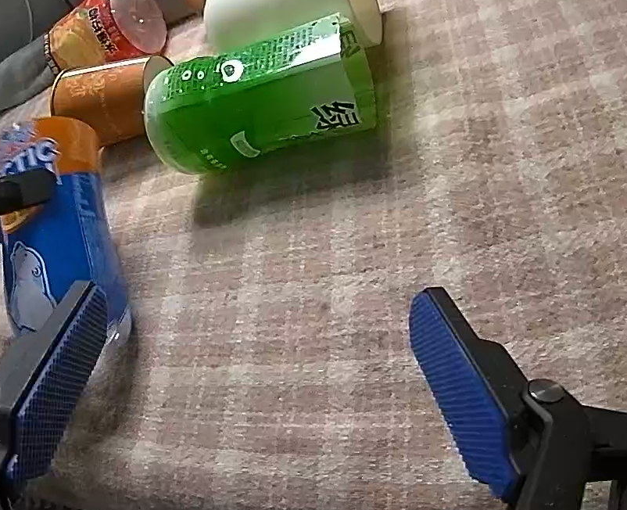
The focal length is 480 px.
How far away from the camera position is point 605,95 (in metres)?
0.187

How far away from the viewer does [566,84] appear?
0.656ft

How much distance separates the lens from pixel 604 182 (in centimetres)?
17.2

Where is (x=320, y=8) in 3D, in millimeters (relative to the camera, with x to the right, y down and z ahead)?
(6, -129, 231)

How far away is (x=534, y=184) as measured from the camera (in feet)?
0.614

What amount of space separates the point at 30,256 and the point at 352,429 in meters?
0.167

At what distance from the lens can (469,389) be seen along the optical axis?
0.288 ft

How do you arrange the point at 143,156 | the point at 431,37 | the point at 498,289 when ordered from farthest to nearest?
the point at 143,156, the point at 431,37, the point at 498,289

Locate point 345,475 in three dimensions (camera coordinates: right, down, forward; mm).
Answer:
(14, 84, 168)

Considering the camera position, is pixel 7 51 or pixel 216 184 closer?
pixel 216 184

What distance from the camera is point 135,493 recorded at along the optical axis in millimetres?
201

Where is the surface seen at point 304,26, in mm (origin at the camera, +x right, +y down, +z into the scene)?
(-3, -110, 216)

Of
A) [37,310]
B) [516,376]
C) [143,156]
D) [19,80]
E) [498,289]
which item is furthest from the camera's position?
[19,80]

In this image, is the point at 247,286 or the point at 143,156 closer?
the point at 247,286

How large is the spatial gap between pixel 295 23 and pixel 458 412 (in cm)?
21.9

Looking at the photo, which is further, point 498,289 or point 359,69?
point 359,69

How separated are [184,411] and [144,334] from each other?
0.176 feet

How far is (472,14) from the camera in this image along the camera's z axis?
0.250m

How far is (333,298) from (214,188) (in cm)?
11.0

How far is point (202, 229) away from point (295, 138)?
75 millimetres

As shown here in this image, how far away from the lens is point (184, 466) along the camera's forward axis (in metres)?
0.197

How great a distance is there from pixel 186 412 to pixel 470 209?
0.154 metres

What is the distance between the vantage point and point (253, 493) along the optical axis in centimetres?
18.0
